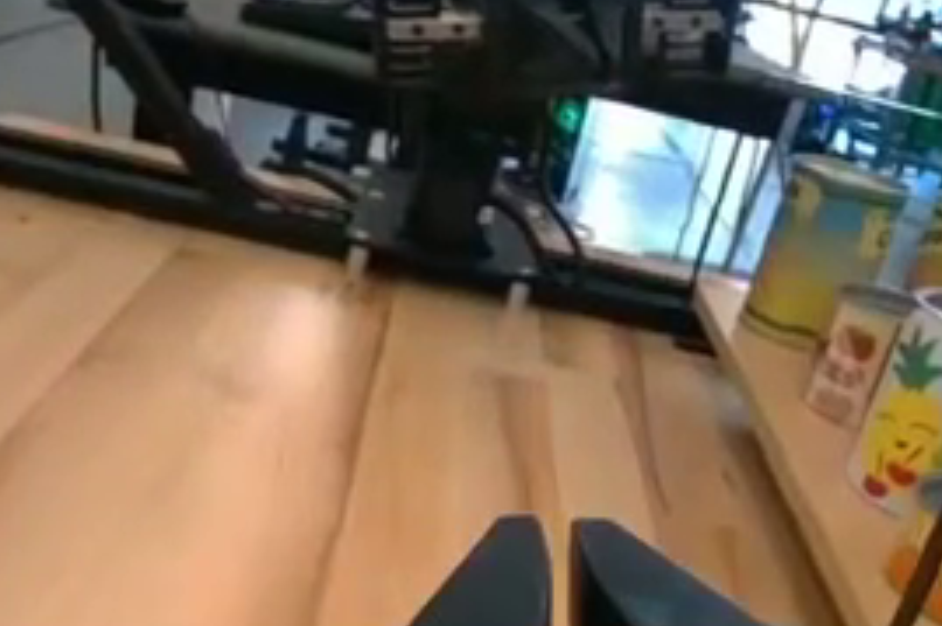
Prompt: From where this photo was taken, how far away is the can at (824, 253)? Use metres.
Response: about 0.622 m

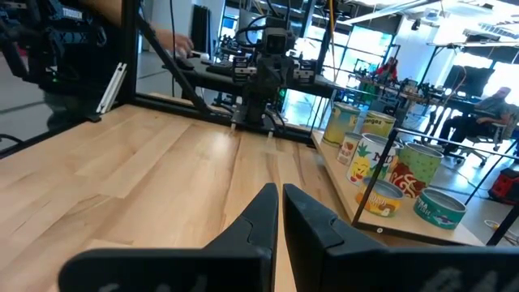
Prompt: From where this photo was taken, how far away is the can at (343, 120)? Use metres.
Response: about 0.619 m

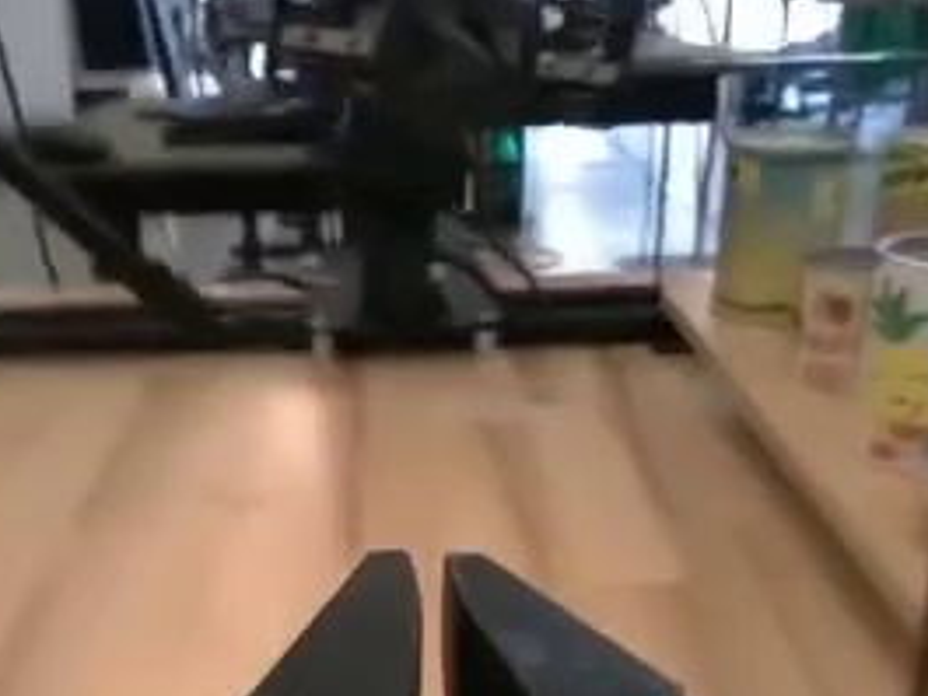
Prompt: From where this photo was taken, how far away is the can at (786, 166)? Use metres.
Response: about 0.596 m

